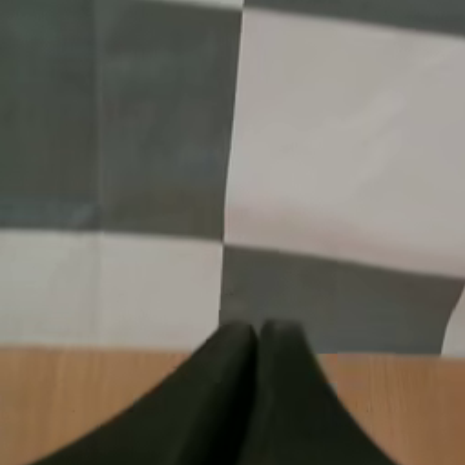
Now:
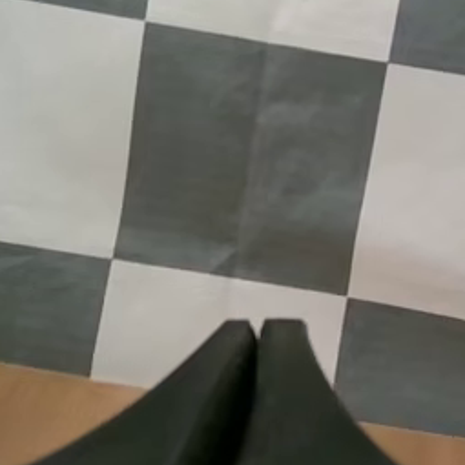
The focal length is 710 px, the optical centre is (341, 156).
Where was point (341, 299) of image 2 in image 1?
[218, 246]
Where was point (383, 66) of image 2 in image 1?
[238, 12]
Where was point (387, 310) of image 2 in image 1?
[266, 254]
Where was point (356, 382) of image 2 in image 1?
[236, 314]
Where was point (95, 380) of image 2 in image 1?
out of view
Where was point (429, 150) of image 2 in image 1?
[299, 103]
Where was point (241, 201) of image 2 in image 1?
[93, 162]
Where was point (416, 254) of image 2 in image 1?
[292, 204]
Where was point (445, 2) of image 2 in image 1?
out of view
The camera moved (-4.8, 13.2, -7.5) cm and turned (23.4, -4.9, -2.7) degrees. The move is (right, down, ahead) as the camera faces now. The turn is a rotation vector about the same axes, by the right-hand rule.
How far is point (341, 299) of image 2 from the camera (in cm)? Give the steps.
In image 1: (218, 246)
Lens distortion: small
Corrected for the turn = (218, 246) rotated by (-23.4, 4.9, 2.7) degrees = (255, 567)
Parallax in y = 567 - 299 = 268 px
Pixels from centre = 567 - 156 = 411 px
Depth = (focal length * move down - pixels from centre * move ahead) / parallax = (710 * 13.2 - 411 * (-7.5)) / 268 = (9372 - (-3082.5)) / 268 = 12454.5 / 268 = 46.5 cm
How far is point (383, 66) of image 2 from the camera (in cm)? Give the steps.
In image 1: (238, 12)
Lens distortion: small
Corrected for the turn = (238, 12) rotated by (-23.4, 4.9, 2.7) degrees = (300, 303)
Parallax in y = 303 - 66 = 237 px
Pixels from centre = 303 - 156 = 147 px
Depth = (focal length * move down - pixels from centre * move ahead) / parallax = (710 * 13.2 - 147 * (-7.5)) / 237 = (9372 - (-1102.5)) / 237 = 10474.5 / 237 = 44.2 cm
